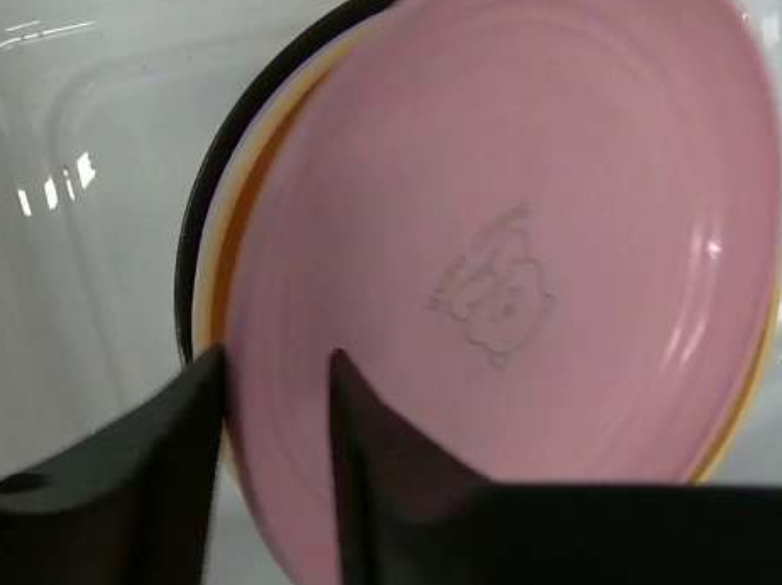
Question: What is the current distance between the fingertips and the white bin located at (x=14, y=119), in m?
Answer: approximately 0.152 m

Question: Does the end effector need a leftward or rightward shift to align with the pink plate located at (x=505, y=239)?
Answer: right

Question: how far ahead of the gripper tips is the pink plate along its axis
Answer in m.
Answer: approximately 0.037 m

